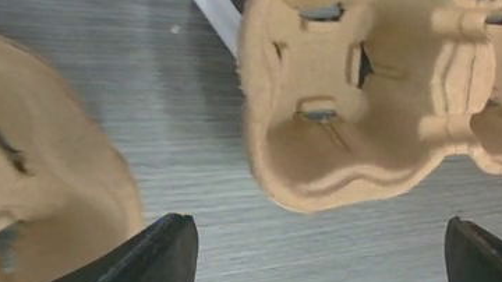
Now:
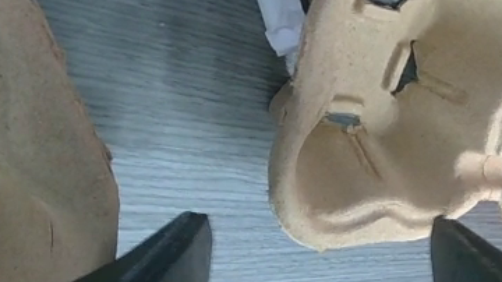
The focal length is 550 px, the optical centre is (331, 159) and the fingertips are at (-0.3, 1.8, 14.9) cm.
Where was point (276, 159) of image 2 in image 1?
[247, 145]
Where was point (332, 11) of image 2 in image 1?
[254, 31]
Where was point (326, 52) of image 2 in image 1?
[259, 60]
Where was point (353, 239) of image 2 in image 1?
[334, 200]
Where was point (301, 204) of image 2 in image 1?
[280, 177]
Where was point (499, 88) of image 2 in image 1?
[430, 59]
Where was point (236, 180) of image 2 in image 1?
[246, 179]
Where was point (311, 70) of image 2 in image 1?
[251, 75]
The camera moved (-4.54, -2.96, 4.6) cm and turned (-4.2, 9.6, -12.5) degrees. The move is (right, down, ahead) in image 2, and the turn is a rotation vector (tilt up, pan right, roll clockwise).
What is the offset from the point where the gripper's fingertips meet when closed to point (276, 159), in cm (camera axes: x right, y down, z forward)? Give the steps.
Same point in image 1: (247, 145)
Lens distortion: small
Corrected for the turn = (247, 145) rotated by (4.2, -9.6, 12.5) degrees = (159, 74)
Parallax in x = 159 - 276 = -117 px
Pixels from centre = 159 - 331 = -172 px
Depth = (focal length × move right - pixels from centre × move ahead) / parallax = (550 × (-4.54) - (-172) × 4.6) / (-117) = (-2497 - (-791.2)) / (-117) = -1705.8 / (-117) = 14.6 cm
Right of the camera = (x - centre x) × depth / focal length = (276 - 331) × 14.6 / 550 = -1.5 cm
Down from the camera = (y - centre y) × depth / focal length = (159 - 159) × 14.6 / 550 = 0.0 cm
From the fingertips = (right, down, depth) - fingertips = (-1.5, 0.0, 14.6) - (-0.3, 1.8, 14.9) = (-1.2, -1.8, -0.3) cm
Between the fingers? maybe
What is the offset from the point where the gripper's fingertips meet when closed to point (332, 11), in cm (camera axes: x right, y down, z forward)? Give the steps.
Same point in image 1: (254, 31)
Lens distortion: small
Corrected for the turn = (254, 31) rotated by (4.2, -9.6, 12.5) degrees = (191, -42)
Parallax in x = 191 - 332 = -141 px
Pixels from centre = 191 - 331 = -140 px
Depth = (focal length × move right - pixels from centre × move ahead) / parallax = (550 × (-4.54) - (-140) × 4.6) / (-141) = (-2497 - (-644)) / (-141) = -1853 / (-141) = 13.1 cm
Right of the camera = (x - centre x) × depth / focal length = (332 - 331) × 13.1 / 550 = 0.0 cm
Down from the camera = (y - centre y) × depth / focal length = (11 - 159) × 13.1 / 550 = -3.5 cm
From the fingertips = (right, down, depth) - fingertips = (0.0, -3.5, 13.1) - (-0.3, 1.8, 14.9) = (0.3, -5.3, -1.8) cm
Between the fingers? no
